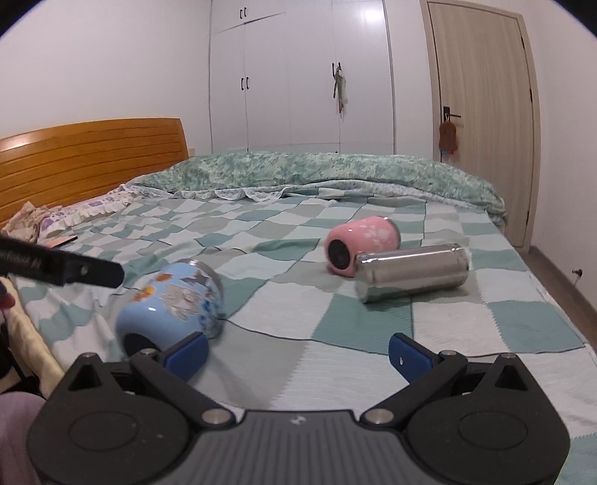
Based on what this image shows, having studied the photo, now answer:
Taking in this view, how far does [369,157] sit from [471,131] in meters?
1.340

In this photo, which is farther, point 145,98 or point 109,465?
point 145,98

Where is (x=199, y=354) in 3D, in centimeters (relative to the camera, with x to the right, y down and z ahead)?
(-4.6, 3.9, 11.7)

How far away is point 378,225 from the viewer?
422 mm

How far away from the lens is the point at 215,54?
2104 mm

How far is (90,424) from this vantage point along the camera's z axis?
0.042 meters

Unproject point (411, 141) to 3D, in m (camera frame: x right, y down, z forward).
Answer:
(0.867, -0.991, 1.864)

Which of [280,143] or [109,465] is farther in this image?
[280,143]

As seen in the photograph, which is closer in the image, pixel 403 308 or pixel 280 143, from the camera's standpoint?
pixel 403 308

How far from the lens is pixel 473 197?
0.828 metres

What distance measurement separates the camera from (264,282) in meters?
0.395

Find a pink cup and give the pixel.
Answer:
[362, 246]

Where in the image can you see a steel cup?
[412,272]

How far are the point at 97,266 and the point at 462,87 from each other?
2.396 metres

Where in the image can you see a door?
[481,112]

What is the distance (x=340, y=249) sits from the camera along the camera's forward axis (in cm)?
40.9

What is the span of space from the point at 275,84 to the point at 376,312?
244.0 cm

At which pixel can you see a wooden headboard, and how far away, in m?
(89, 156), 1.289 m

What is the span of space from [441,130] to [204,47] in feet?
7.903

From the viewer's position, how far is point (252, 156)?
1349 mm

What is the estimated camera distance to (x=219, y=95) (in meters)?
2.284
